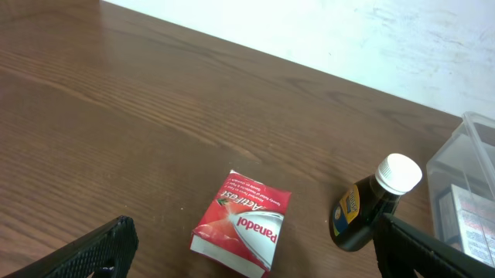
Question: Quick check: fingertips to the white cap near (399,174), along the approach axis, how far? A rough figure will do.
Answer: Around 0.10 m.

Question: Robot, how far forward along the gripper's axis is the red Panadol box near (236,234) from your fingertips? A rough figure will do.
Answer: Around 0.09 m.

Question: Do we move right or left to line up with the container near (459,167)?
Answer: Right.

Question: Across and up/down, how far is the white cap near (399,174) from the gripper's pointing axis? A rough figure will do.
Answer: Right: 0.12 m, down: 0.04 m.

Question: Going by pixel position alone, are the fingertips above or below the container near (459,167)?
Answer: Below.

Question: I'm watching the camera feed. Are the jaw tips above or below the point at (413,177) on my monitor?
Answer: Below.

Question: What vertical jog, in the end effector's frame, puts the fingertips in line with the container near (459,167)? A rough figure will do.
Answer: Down: 0.10 m.

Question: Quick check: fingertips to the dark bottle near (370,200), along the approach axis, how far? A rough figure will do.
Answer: Around 0.11 m.

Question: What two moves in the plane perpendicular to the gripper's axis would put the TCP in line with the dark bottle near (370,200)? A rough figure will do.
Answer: Right: 0.11 m, down: 0.08 m.

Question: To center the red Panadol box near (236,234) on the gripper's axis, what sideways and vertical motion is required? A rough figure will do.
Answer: Left: 0.01 m, down: 0.10 m.

